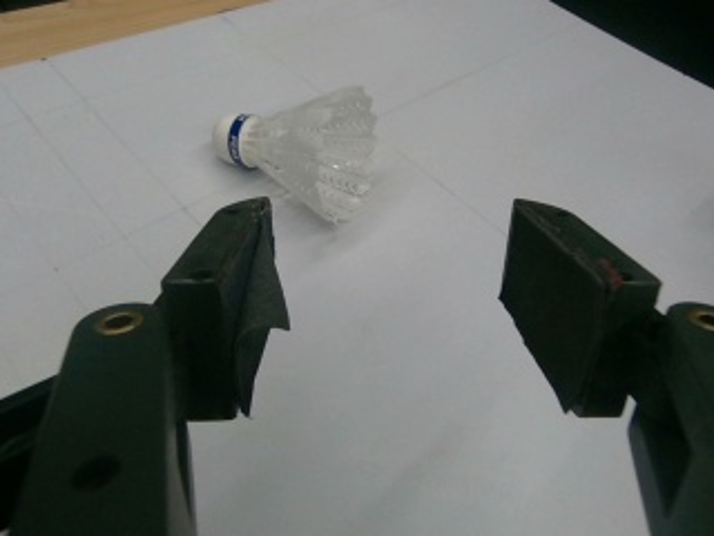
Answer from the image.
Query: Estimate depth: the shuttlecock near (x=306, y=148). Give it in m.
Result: 0.21 metres
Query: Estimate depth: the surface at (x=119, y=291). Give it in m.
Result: 0.20 metres
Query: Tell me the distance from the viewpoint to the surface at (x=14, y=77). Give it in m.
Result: 0.28 metres
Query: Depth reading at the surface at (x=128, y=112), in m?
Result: 0.27 metres
